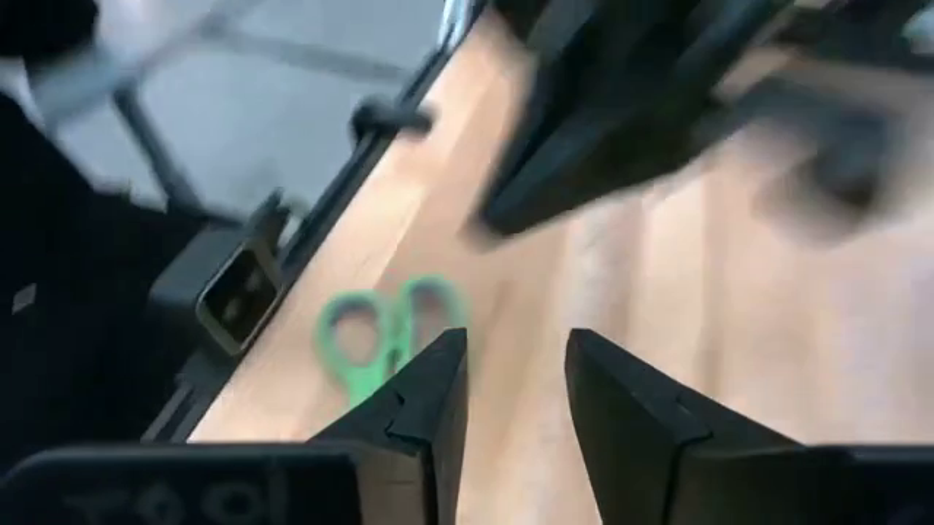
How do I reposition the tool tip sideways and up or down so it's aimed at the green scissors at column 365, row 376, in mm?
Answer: 61 left / 75 down
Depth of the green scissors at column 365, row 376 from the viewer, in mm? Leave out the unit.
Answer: 229
